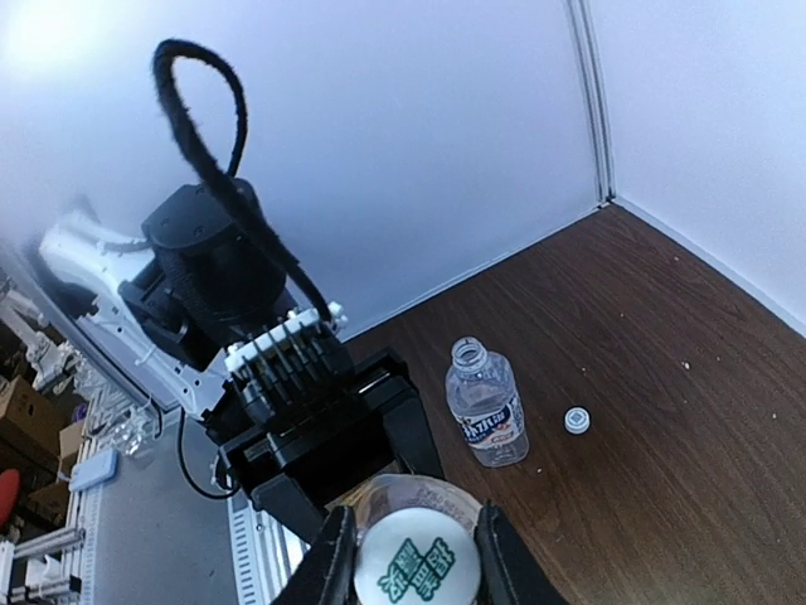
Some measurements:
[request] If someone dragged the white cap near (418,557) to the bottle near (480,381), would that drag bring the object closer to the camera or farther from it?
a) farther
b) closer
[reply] a
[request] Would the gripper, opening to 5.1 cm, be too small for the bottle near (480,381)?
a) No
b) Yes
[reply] b
